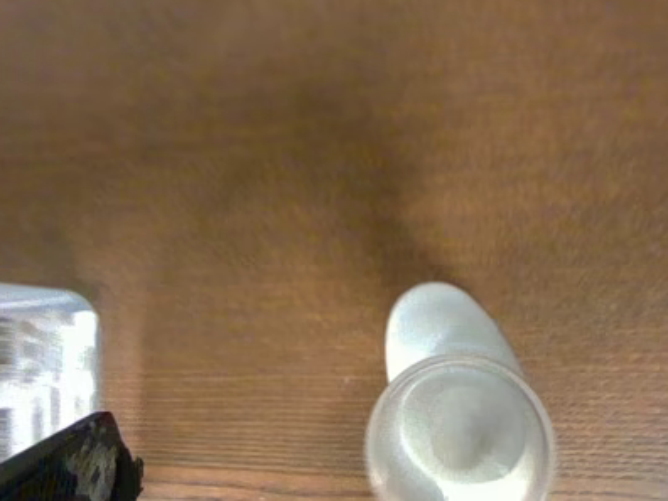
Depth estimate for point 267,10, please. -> The camera is 10.1 in from point 267,10.
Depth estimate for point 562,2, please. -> The camera is 8.7 in from point 562,2.
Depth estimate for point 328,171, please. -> The camera is 9.5 in from point 328,171.
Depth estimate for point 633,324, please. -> The camera is 7.9 in from point 633,324.
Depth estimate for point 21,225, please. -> The camera is 10.9 in from point 21,225.
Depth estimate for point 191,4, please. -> The camera is 10.5 in from point 191,4.
